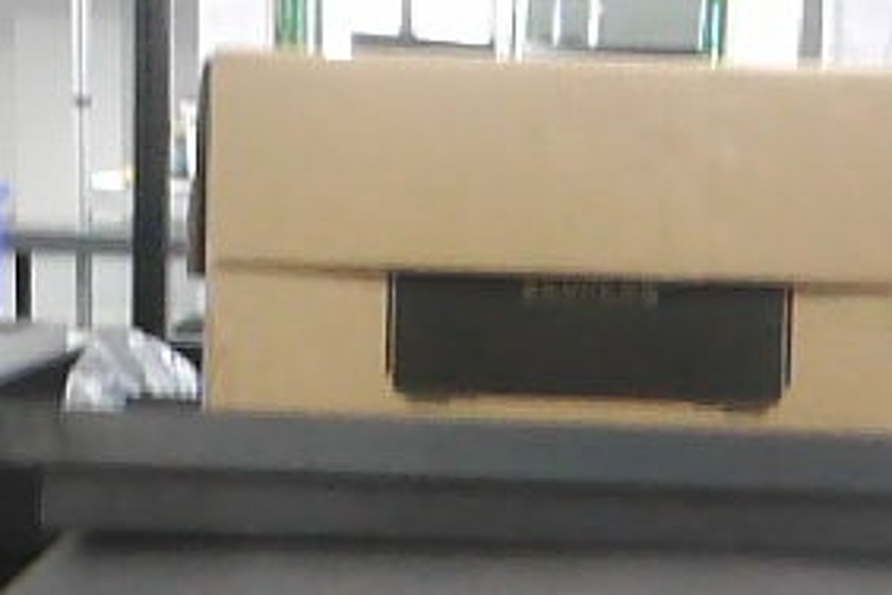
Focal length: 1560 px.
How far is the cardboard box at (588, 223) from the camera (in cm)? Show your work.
Physical size ≈ 21.2 cm
Opposite edges: (584, 418), (592, 63)
Size in the image = √((592 - 584)² + (418 - 63)²) = 355 px
Distance from the camera = focal length × physical size / size in the image = 1560 × 21.2 / 355 = 93.2 cm
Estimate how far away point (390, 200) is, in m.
0.931
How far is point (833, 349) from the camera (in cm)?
93.4
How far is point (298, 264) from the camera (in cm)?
93.7
